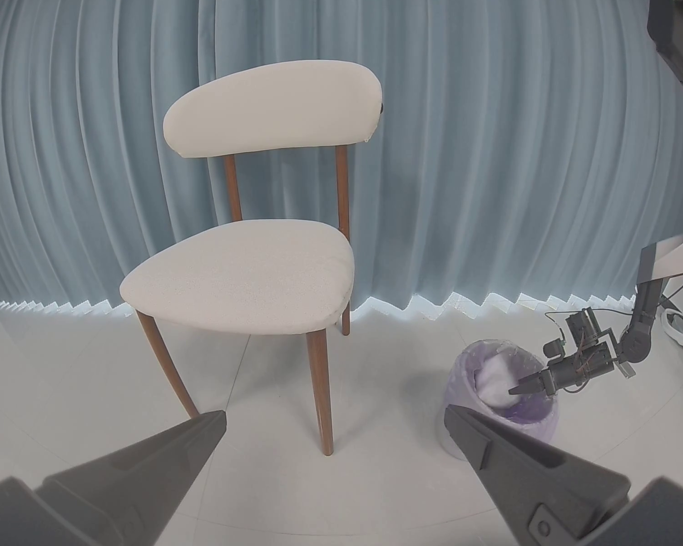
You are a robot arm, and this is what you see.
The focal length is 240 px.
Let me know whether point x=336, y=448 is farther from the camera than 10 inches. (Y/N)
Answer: Y
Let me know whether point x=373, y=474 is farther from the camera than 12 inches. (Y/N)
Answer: Y
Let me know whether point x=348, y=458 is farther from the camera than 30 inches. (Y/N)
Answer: N
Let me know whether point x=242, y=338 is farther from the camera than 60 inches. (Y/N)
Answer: N
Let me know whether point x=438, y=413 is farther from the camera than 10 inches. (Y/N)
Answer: Y
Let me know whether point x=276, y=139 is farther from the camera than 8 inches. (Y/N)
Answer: Y
